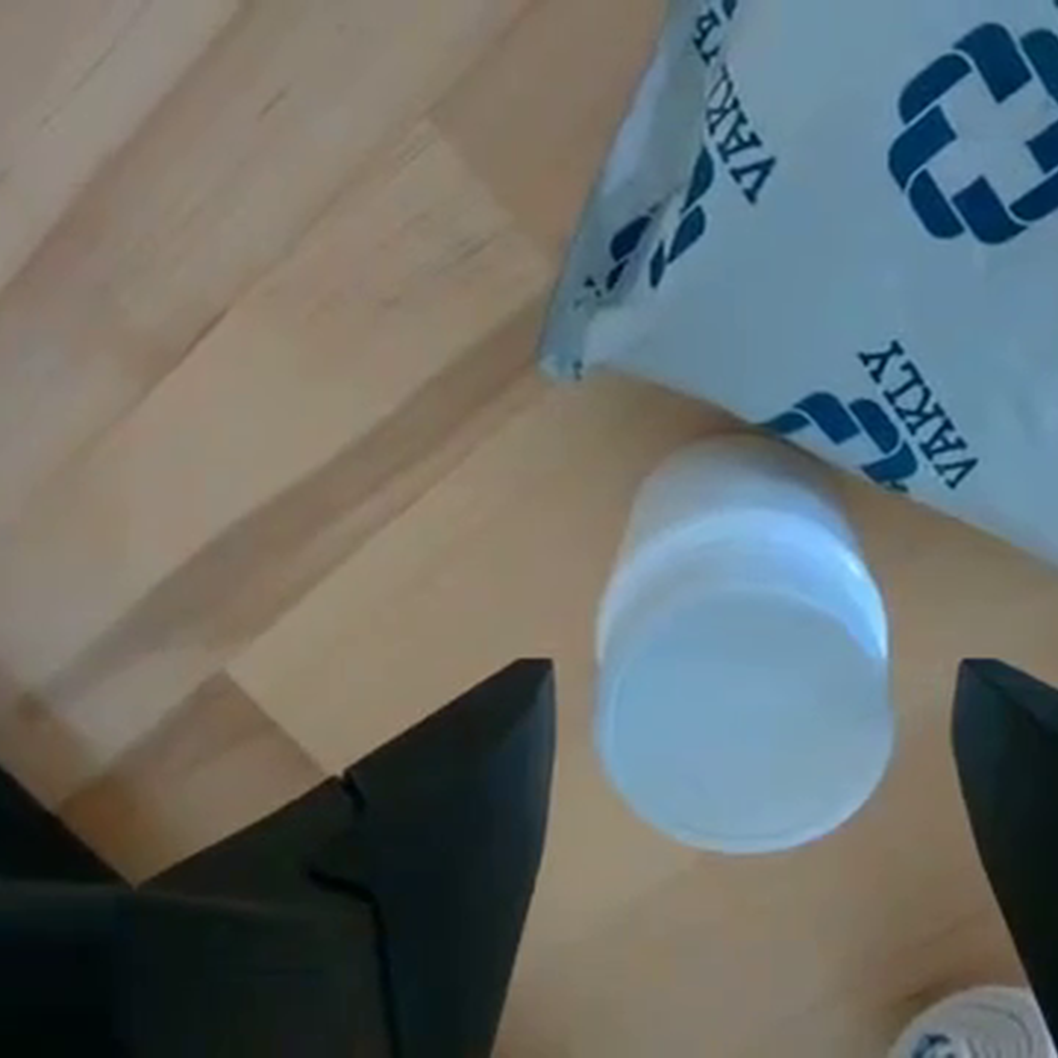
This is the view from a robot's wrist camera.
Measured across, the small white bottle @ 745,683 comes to 3.4 cm.
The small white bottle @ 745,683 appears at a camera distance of 11.0 cm.
